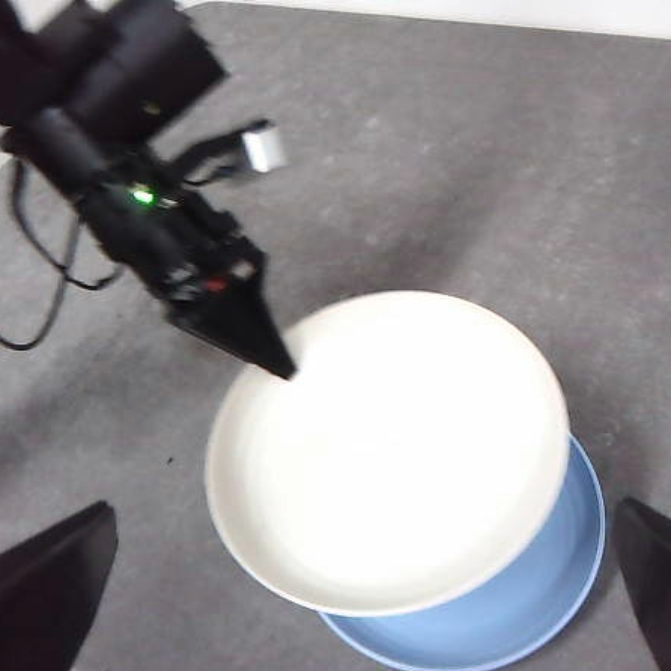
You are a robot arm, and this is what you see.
**Give your best guess for how wide the white plate at 379,480 is. Use m. Format: JSON**
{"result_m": 0.189}

**please estimate depth for the white plate at 379,480
Use m. Format: JSON**
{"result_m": 0.376}

**Estimate, in the real 3D scene, the distance from the blue plate at 483,631 to the white plate at 379,480. Use m. Format: JSON**
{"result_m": 0.118}

**Depth to the blue plate at 483,631, please. Use m. Format: JSON**
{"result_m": 0.407}

